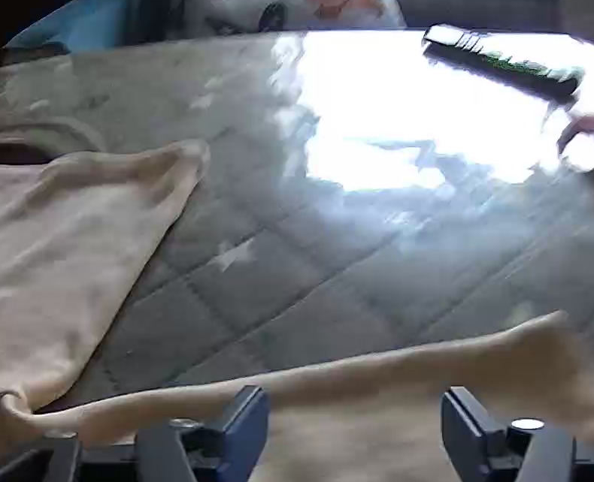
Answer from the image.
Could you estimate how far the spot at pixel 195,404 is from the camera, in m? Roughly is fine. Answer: approximately 0.19 m
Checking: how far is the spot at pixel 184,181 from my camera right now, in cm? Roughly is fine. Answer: approximately 31 cm
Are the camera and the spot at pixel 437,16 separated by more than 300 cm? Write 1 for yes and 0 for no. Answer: 0
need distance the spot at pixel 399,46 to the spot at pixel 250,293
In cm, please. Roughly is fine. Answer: approximately 38 cm
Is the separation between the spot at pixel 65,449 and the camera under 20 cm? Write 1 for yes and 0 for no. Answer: 1
